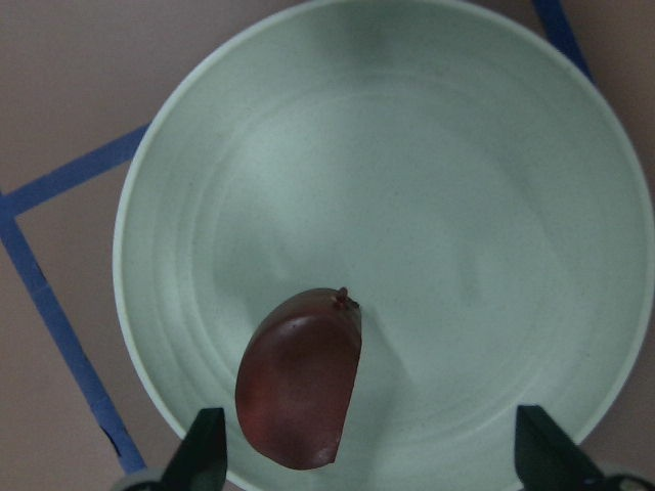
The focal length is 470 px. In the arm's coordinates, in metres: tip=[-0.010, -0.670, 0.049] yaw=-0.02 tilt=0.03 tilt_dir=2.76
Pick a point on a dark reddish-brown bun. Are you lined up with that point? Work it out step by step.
Dark reddish-brown bun: pixel (300, 380)
Where the gripper would land: (362, 374)
Error right in the picture ≈ -0.023 m
Error up in the picture ≈ 0.013 m
Picture right, in the arm's axes = (cos(yaw), sin(yaw)) = (cos(-0.02), sin(-0.02)) = (1.000, -0.020)
Picture up, in the arm's axes = (-sin(yaw), cos(yaw)) = (0.020, 1.000)
Move = error right × picture right + error up × picture up = -0.023 × (1.000, -0.020) + 0.013 × (0.020, 1.000) = (-0.023, 0.013) m
Goal = tip + move = (-0.010, -0.670) + (-0.023, 0.013) = (-0.033, -0.657) m
Length of the move = √((-0.023)² + 0.013²) = 0.026 m
Lined up (within 0.02 m)? 0.026 ≥ 0.02, so no
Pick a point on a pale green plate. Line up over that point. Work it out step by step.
Pale green plate: pixel (410, 184)
Where the gripper would land: (362, 374)
Error right in the picture ≈ 0.019 m
Error up in the picture ≈ 0.079 m
Picture right, in the arm's axes = (cos(yaw), sin(yaw)) = (cos(-0.02), sin(-0.02)) = (1.000, -0.020)
Picture up, in the arm's axes = (-sin(yaw), cos(yaw)) = (0.020, 1.000)
Move = error right × picture right + error up × picture up = 0.019 × (1.000, -0.020) + 0.079 × (0.020, 1.000) = (0.021, 0.079) m
Goal = tip + move = (-0.010, -0.670) + (0.021, 0.079) = (0.011, -0.591) m
Length of the move = √(0.021² + 0.079²) = 0.082 m
Lined up already (within 0.02 m)? 0.082 ≥ 0.02, so no
